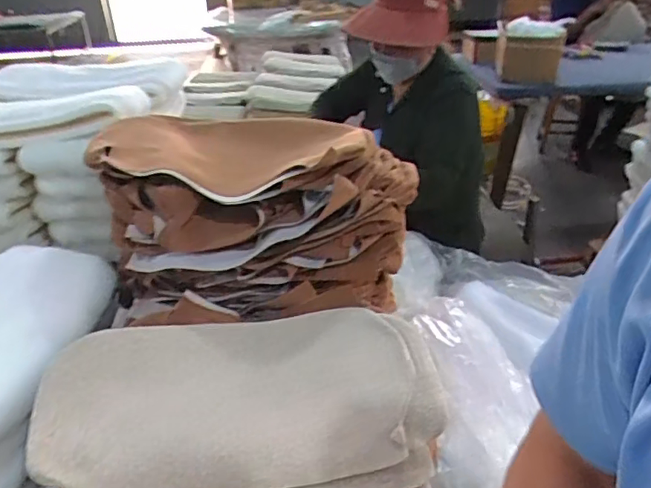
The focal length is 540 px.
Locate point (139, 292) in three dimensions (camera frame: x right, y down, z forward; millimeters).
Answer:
(-304, 79, 882)

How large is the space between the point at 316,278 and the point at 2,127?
65.8 cm

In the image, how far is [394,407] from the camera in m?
0.664

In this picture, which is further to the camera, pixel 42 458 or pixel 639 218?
pixel 42 458

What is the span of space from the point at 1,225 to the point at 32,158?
0.156 m

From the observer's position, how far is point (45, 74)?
1.318m

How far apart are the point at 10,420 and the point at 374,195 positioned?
0.582 meters

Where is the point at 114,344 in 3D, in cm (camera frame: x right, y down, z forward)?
(-28.2, 13.4, 72.2)

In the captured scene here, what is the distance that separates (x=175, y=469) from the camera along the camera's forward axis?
599mm

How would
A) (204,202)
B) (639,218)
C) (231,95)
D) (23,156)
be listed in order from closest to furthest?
(639,218), (204,202), (23,156), (231,95)

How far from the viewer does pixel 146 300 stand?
829 mm

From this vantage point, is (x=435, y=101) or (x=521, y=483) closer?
(x=521, y=483)

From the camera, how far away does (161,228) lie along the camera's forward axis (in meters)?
0.785

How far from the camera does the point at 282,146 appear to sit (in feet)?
2.984

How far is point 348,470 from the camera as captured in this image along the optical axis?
61.4 centimetres

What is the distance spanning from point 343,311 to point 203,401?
23.7 cm

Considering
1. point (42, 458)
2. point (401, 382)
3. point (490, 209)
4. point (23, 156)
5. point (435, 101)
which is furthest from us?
point (490, 209)

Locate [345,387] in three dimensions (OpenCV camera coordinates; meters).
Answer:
(0.025, 0.184, 0.691)

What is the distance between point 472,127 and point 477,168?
0.432 feet

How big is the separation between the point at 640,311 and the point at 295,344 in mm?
543

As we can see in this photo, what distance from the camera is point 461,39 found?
239.0 centimetres

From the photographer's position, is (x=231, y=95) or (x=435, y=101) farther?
(x=231, y=95)

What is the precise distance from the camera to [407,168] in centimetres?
93.9
